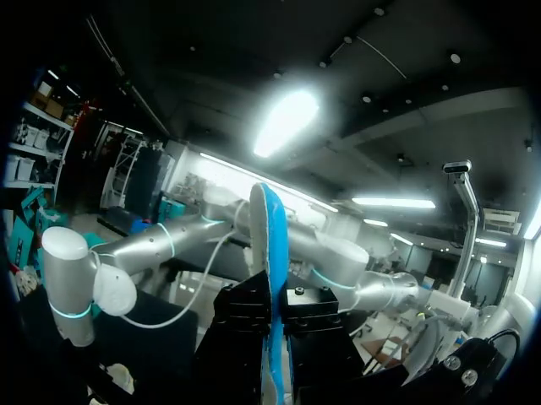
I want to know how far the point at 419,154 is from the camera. about 2.52 m
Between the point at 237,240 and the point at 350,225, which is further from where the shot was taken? the point at 350,225
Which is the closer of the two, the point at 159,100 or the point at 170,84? the point at 170,84
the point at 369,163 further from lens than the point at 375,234 no
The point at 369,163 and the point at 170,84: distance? about 4.79 m
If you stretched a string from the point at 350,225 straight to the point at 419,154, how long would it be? about 4.78 m
